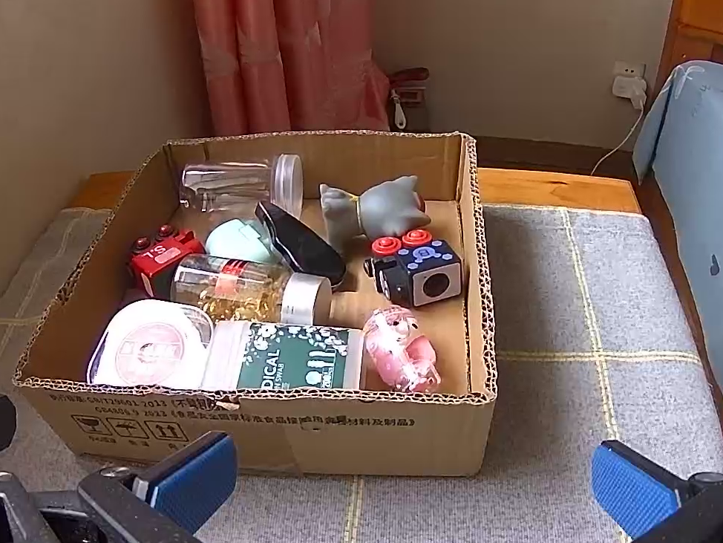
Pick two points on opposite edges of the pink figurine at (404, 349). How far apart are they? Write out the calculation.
Actual span ≈ 3.4 cm
Opposite edges: (375, 367), (426, 337)
Span in pixels = sqrt((426 - 375)^2 + (367 - 337)^2) = 59 px
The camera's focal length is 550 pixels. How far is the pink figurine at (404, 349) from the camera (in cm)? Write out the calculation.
Distance = focal length * actual span / span in pixels = 550 * 3.4 / 59 = 31.7 cm
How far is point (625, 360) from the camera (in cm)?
35.5
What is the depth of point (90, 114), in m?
0.509
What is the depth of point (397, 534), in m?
0.276
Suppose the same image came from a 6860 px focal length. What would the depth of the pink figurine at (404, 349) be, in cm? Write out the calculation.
Distance = focal length * actual span / span in pixels = 6860 * 3.4 / 59 = 395.3 cm
